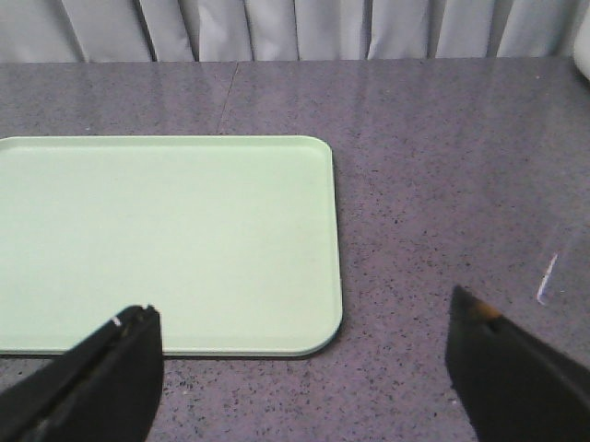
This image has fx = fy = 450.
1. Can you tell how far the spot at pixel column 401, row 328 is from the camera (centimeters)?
31.9 cm
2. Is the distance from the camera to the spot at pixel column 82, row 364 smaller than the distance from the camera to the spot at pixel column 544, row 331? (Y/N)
Y
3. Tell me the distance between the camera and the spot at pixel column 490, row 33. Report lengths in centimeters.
65.6 cm
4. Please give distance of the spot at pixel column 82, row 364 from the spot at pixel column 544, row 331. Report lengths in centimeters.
31.8 cm
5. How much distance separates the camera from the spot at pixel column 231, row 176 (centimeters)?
45.4 cm
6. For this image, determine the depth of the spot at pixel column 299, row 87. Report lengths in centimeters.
61.4 cm
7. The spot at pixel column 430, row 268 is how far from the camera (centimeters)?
36.0 cm
